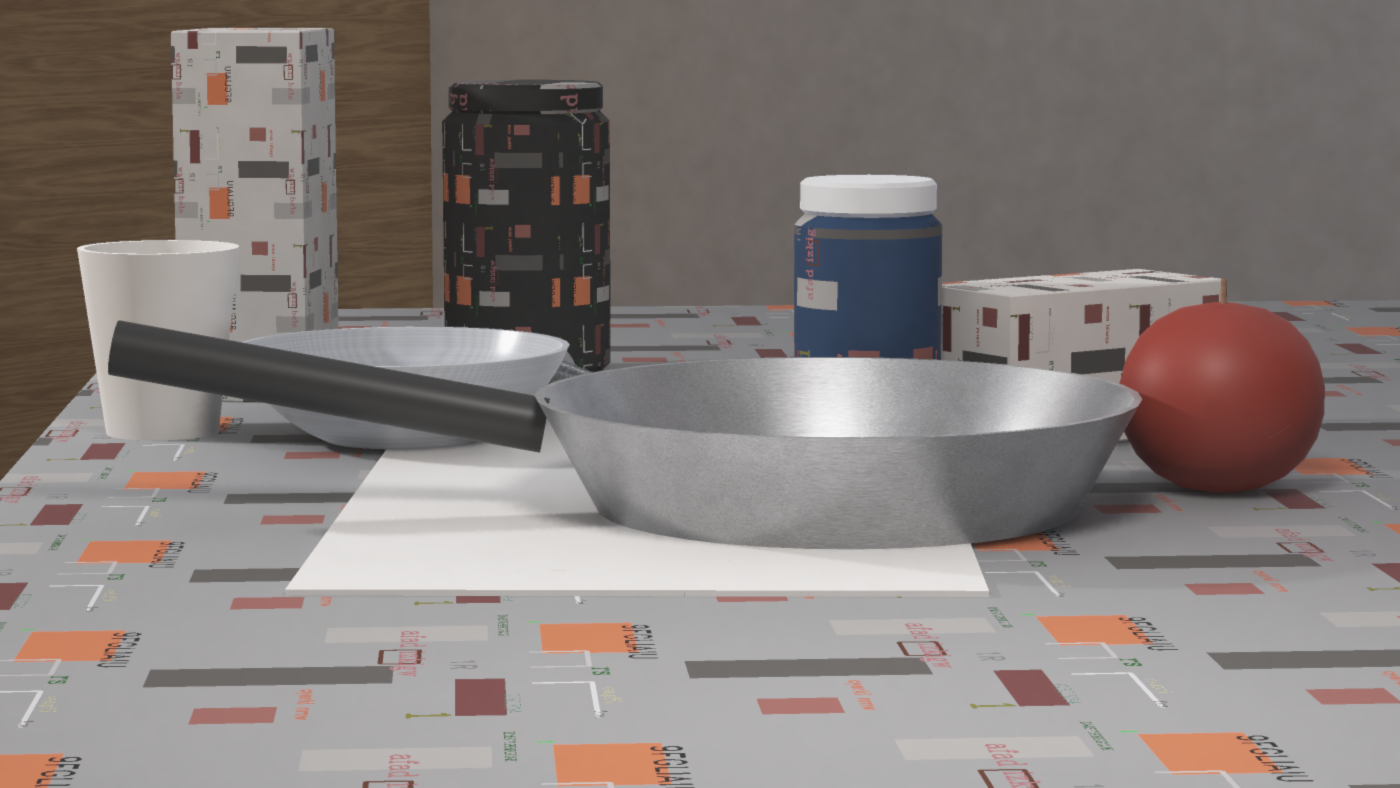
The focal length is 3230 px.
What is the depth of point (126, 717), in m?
0.939
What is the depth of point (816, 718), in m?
0.937
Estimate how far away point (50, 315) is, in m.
5.009
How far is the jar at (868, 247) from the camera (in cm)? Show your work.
True span ≈ 7.9 cm
Endpoints: (868, 175), (868, 356)
Span in pixels = 356 − 175 = 181 px
Depth = focal length × true span ÷ span in pixels = 3230 × 7.9 ÷ 181 = 141.0 cm
